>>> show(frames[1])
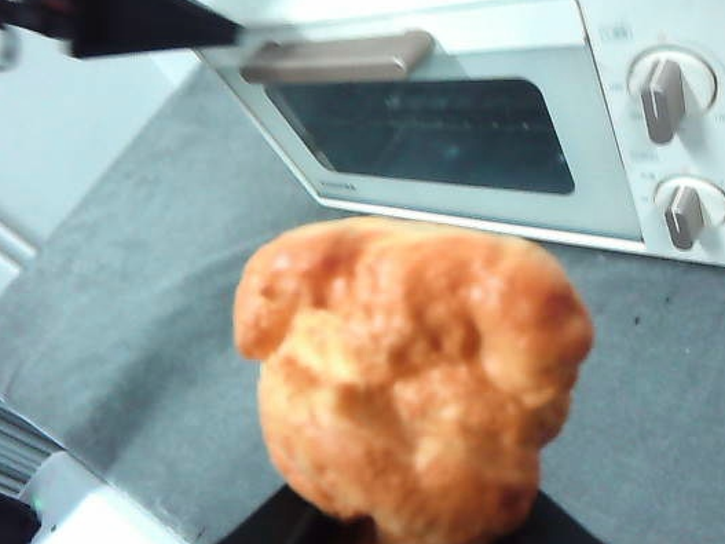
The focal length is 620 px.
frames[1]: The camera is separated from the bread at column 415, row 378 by 80 millimeters.
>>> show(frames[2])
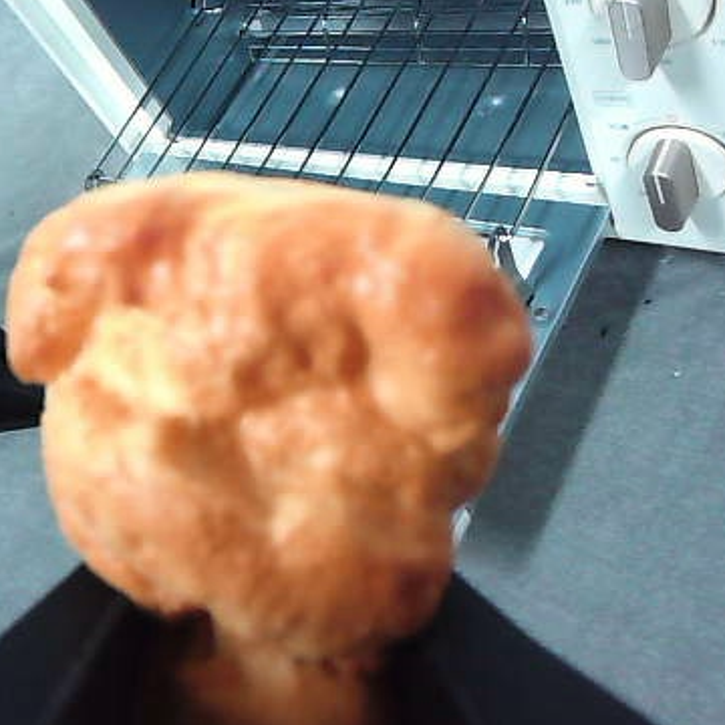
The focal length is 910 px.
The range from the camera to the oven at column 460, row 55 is 516 millimeters.
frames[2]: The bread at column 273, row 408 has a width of 44 millimeters.
